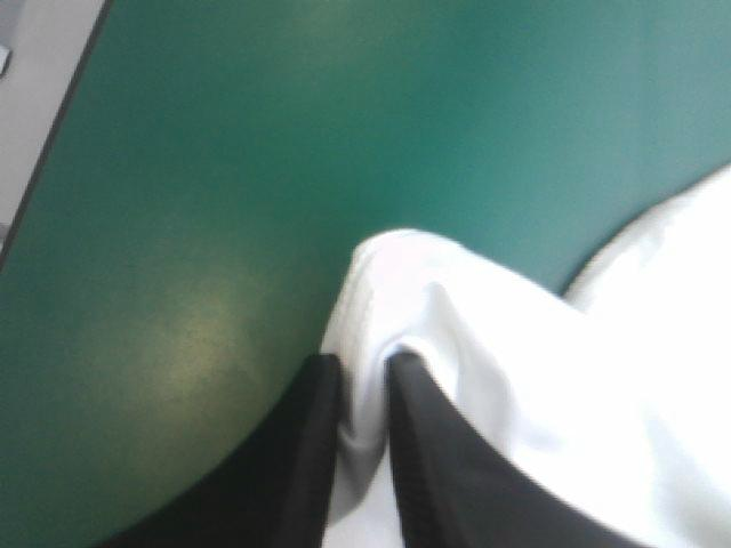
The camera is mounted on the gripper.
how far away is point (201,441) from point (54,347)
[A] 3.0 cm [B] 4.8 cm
[B]
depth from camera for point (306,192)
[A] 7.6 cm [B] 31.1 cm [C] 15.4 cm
[C]
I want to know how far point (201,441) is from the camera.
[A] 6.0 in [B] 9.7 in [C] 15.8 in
[A]
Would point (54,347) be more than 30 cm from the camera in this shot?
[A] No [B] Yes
[A]
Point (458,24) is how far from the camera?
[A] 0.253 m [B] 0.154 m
[B]
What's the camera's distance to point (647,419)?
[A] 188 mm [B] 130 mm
[B]
